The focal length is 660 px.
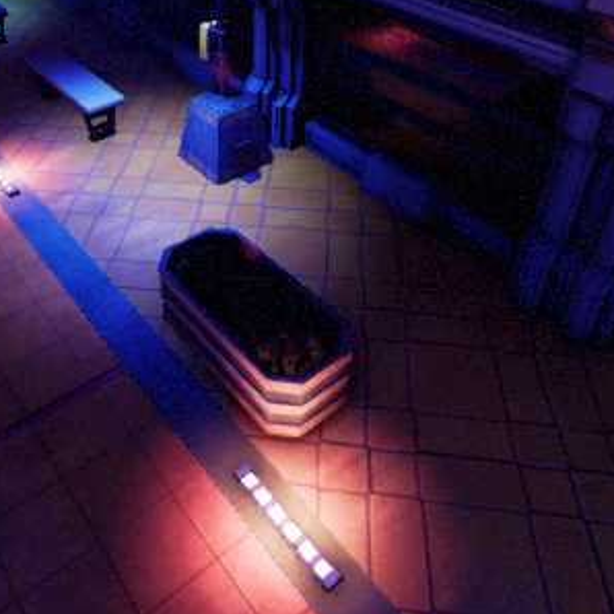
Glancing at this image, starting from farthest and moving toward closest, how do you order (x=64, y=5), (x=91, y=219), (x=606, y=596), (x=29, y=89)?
(x=64, y=5)
(x=29, y=89)
(x=91, y=219)
(x=606, y=596)

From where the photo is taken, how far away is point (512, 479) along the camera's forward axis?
6.46m

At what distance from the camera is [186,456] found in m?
6.36

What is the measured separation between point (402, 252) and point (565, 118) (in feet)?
8.81

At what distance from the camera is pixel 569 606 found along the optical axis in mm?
5767

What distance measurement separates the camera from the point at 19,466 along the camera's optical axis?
616cm

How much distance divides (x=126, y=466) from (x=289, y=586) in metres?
1.73

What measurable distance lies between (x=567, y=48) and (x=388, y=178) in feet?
11.6

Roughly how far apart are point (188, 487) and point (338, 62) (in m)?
5.94

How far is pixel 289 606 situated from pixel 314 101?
6.67 m

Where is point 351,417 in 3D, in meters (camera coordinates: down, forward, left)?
(0.98, 6.77, -0.39)

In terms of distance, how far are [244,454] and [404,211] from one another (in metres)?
4.11

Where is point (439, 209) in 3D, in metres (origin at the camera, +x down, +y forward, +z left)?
(-1.32, 8.61, -1.68)

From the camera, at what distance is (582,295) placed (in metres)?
7.23

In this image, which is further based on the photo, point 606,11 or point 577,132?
point 577,132

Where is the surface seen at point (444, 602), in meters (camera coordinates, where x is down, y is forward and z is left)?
(2.14, 5.70, -0.99)

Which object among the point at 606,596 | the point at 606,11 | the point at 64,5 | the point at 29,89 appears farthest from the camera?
the point at 64,5

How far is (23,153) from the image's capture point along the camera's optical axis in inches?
379

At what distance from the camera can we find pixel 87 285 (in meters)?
7.74

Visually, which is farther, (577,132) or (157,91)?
(157,91)

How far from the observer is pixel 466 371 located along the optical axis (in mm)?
7246

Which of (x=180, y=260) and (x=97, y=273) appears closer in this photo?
(x=180, y=260)

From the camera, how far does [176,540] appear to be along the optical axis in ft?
19.2
